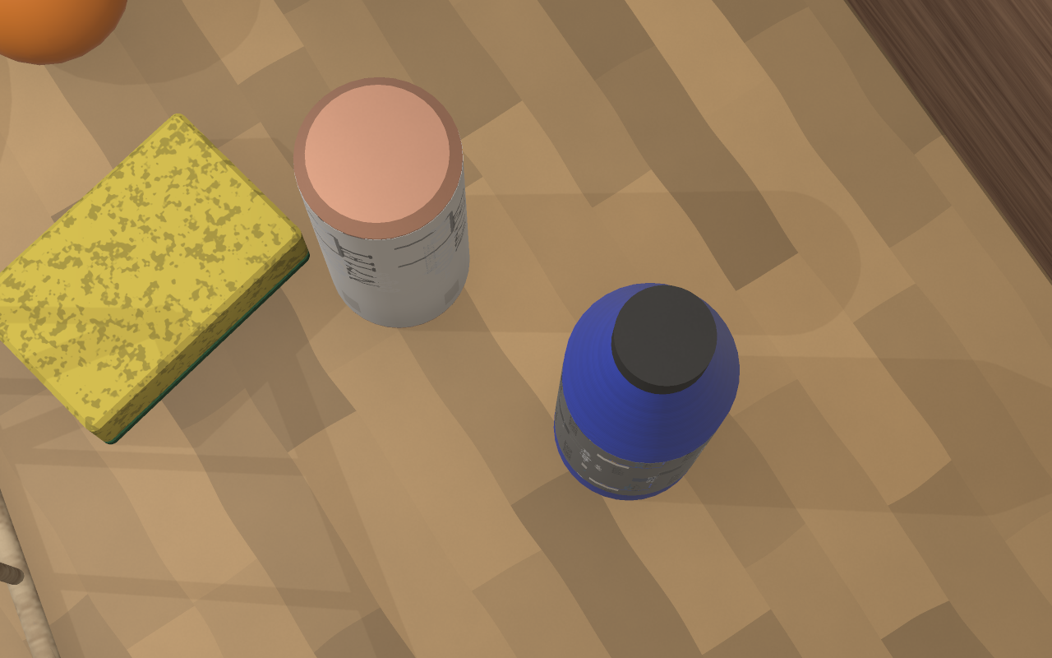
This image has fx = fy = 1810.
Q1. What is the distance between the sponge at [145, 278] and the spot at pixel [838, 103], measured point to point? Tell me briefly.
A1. The sponge at [145, 278] and the spot at pixel [838, 103] sit about 27.5 centimetres from each other.

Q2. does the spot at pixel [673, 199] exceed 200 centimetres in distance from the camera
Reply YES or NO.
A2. NO

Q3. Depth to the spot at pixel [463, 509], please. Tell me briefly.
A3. The spot at pixel [463, 509] lies at roughly 67.3 centimetres from the camera.

